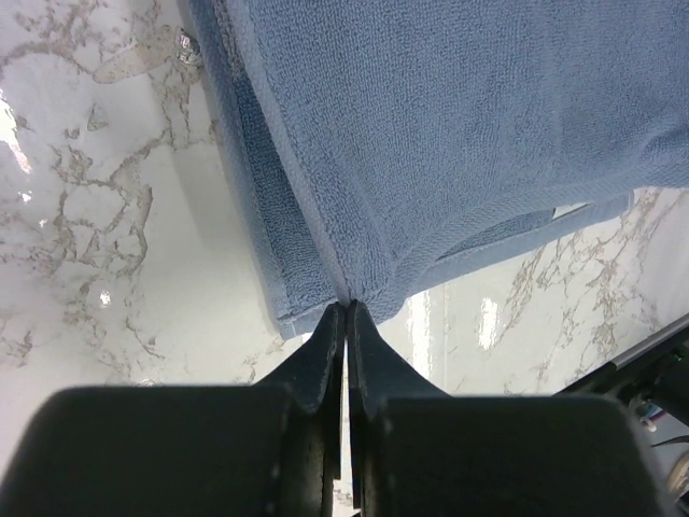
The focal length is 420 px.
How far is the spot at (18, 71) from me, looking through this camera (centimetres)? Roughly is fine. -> 11 centimetres
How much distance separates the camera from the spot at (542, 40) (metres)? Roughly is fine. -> 0.18 metres
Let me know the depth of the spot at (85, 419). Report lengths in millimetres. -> 32 millimetres
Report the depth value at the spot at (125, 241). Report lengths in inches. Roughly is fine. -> 6 inches
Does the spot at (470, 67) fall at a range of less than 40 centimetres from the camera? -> yes
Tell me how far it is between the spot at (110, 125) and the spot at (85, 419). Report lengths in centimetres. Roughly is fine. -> 12 centimetres
